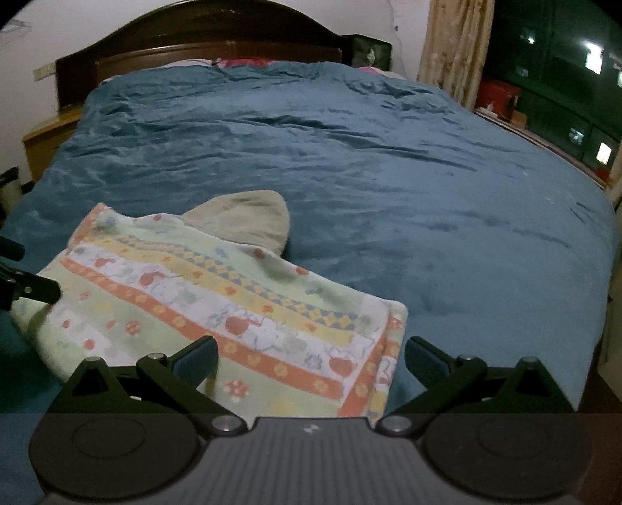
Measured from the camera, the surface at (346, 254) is 24.2 centimetres away.
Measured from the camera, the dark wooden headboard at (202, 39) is 132.0 centimetres away.
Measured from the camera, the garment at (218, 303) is 17.5 centimetres away.
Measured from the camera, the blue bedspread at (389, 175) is 40.4 centimetres away.
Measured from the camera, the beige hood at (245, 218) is 24.0 centimetres away.
